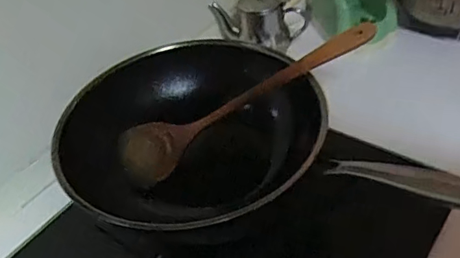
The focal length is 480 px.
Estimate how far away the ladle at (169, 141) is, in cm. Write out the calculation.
Opposite edges: (123, 167), (374, 24)
True size: about 37.0 cm
Apparent size = sqrt((374 - 123)^2 + (167 - 24)^2) = 289 px
Depth = focal length * true size / apparent size = 480 * 37.0 / 289 = 61.5 cm
